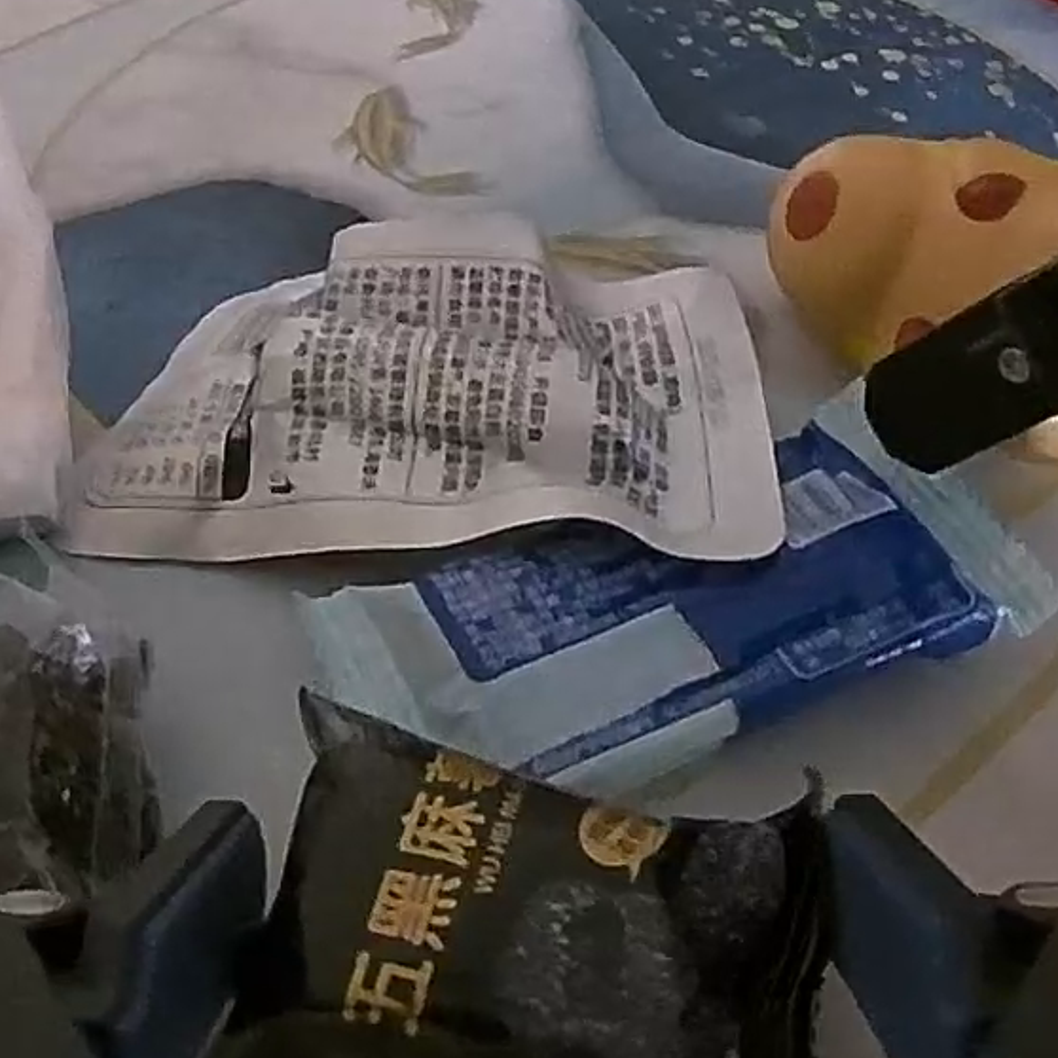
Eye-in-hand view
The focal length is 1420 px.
If a divider is placed between the crumpled white pouch and the blue-and-white wrapped pack, on which side of it in the image does the blue-and-white wrapped pack end up, right or left?
right
Suppose wrapping paper unrolled sideways across the frame reached the crumpled white pouch first and the blue-and-white wrapped pack second. Which edge, left or right, did it start at?
left
If both were identical tools, which would look smaller to this wrist camera, the crumpled white pouch or the black snack packet at x=537, y=975?
the crumpled white pouch
If a loop walks image rows from top to bottom, which of the black snack packet at x=537, y=975 or the blue-and-white wrapped pack does it hit first?
the blue-and-white wrapped pack
